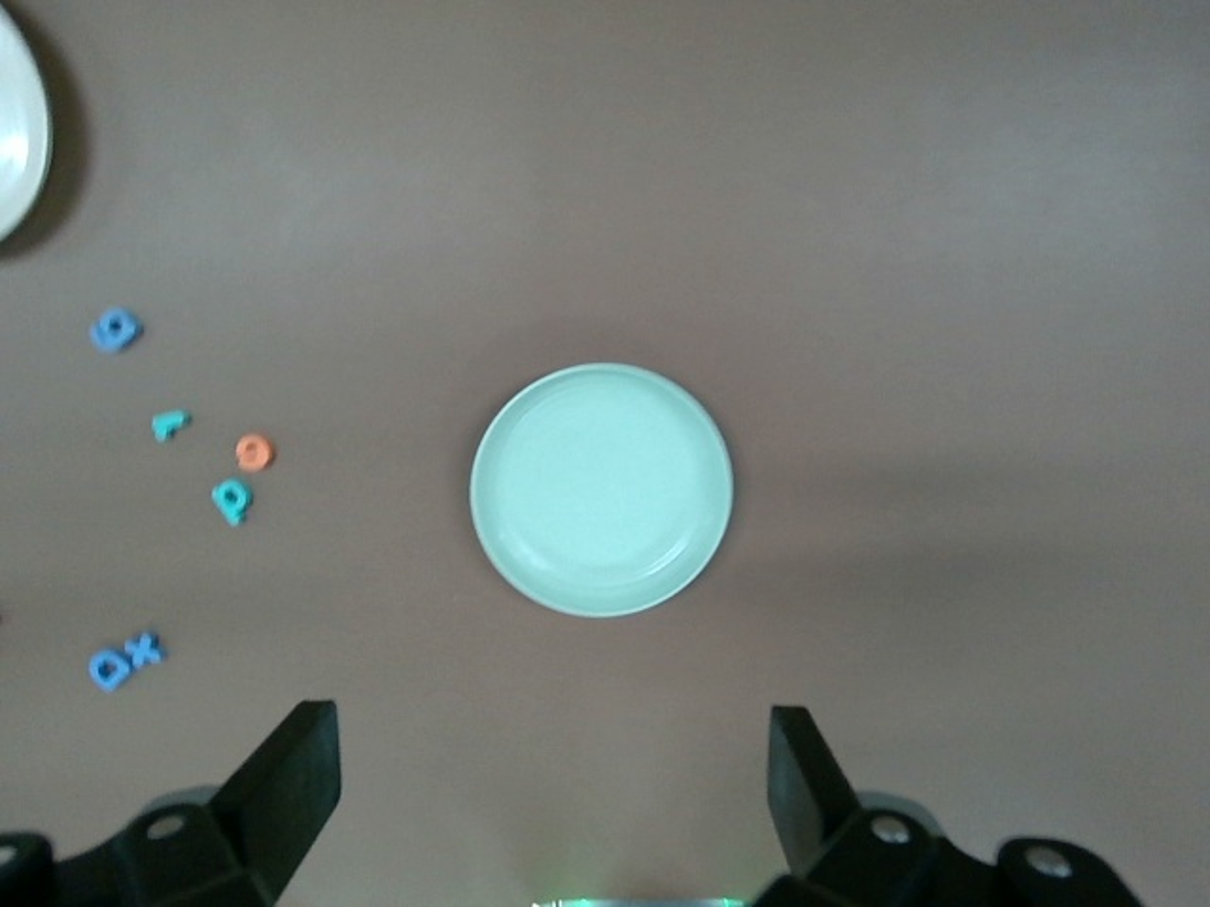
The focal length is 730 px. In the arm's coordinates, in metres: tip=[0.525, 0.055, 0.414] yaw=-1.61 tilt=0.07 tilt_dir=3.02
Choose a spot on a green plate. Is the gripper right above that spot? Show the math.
Green plate: at (602, 463)
Where the gripper would land: (593, 437)
Offset right in the image ≈ 0.007 m
Offset up in the image ≈ -0.021 m
Image right, in the arm's axes = (cos(yaw), sin(yaw)) = (cos(-1.61), sin(-1.61)) = (-0.039, -0.999)
Image up, in the arm's axes = (-sin(yaw), cos(yaw)) = (0.999, -0.039)
Move = offset right × image right + offset up × image up = 0.007 × (-0.039, -0.999) + (-0.021) × (0.999, -0.039) = (-0.021, -0.006) m
Goal = tip + move = (0.525, 0.055) + (-0.021, -0.006) = (0.504, 0.049) m
Length of the move = √((-0.021)² + (-0.006)²) = 0.022 m
Lined up (within 0.02 m)? 0.022 ≥ 0.02, so no
